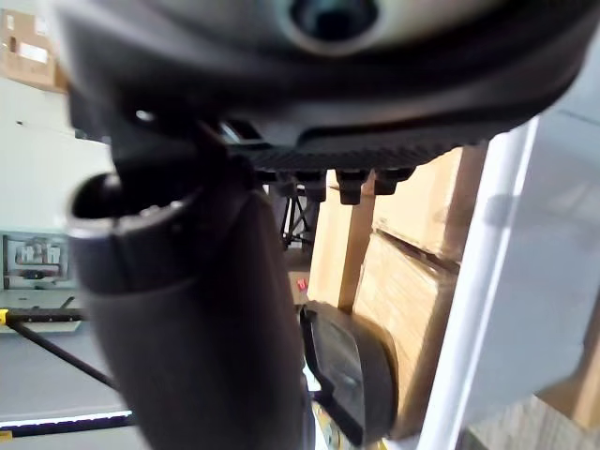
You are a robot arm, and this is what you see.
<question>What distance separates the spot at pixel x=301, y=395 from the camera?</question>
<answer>3 in.</answer>
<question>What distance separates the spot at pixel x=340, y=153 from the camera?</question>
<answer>3 in.</answer>
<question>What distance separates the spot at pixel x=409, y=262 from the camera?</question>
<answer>12 in.</answer>
